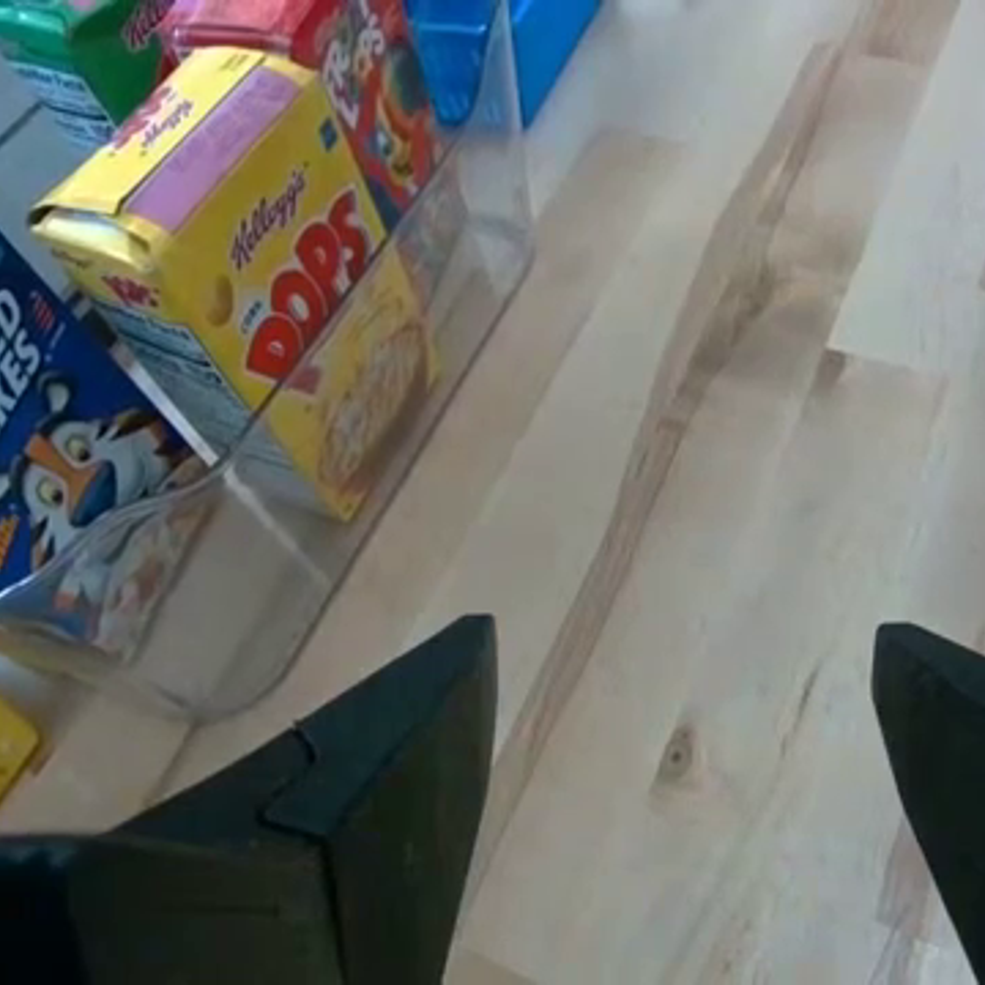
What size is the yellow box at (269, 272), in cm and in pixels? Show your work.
Real span: about 12.1 cm
Opposite edges: (140, 110), (396, 431)
Span in the image = sqrt((396 - 140)^2 + (431 - 110)^2) = 411 px
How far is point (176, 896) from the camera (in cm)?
4.2
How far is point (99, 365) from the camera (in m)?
0.253
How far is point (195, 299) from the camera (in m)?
0.212
